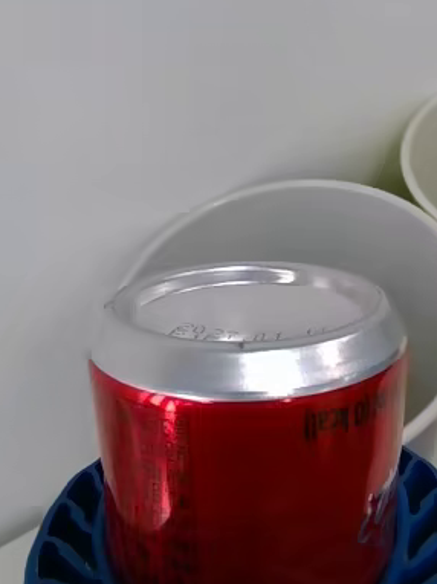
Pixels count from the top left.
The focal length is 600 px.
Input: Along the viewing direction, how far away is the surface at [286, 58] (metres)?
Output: ~0.361 metres
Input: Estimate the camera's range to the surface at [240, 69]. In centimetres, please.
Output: ~35.3 centimetres
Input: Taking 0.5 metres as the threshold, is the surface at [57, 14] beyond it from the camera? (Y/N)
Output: N
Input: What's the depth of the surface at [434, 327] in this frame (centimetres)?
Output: ~34.3 centimetres
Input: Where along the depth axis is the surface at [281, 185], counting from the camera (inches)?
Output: ~15.5 inches
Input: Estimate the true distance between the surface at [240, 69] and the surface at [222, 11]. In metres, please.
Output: ~0.036 metres
